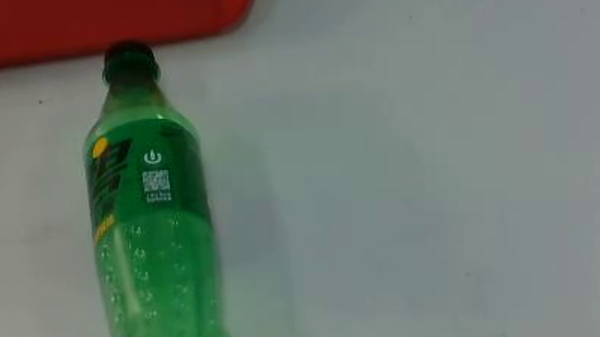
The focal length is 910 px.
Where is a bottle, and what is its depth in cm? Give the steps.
Location: (155, 248)
Opposite edges: (95, 255), (213, 246)
Size in the image = √((213 − 95)² + (255 − 246)²) = 118 px
True size ≈ 5.5 cm
Depth = focal length × true size ÷ size in the image = 910 × 5.5 ÷ 118 = 42.4 cm
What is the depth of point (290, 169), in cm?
51.3
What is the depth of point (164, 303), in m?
0.397
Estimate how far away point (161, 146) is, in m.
0.446
